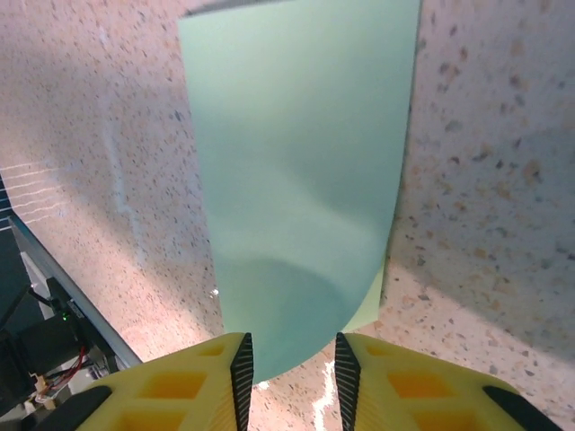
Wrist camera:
To face the pale mint-green paper sheet located at (x=300, y=83) head-on, the hand should translate 0.002 metres right and 0.062 metres up.
The approach depth from the fingertips to the pale mint-green paper sheet located at (x=300, y=83) is about 0.049 metres.
